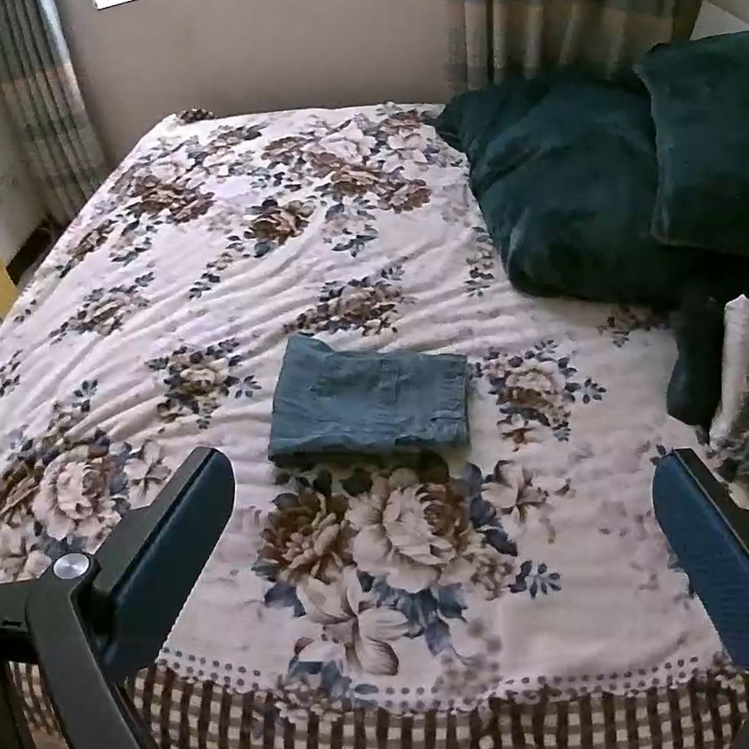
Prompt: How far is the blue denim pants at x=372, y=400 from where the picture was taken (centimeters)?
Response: 88 centimeters.

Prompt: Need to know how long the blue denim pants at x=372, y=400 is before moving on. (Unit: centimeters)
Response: 33 centimeters.

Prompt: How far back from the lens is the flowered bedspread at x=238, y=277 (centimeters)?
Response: 115 centimeters.

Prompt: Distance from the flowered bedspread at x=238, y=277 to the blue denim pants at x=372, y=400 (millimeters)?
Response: 493 millimeters.

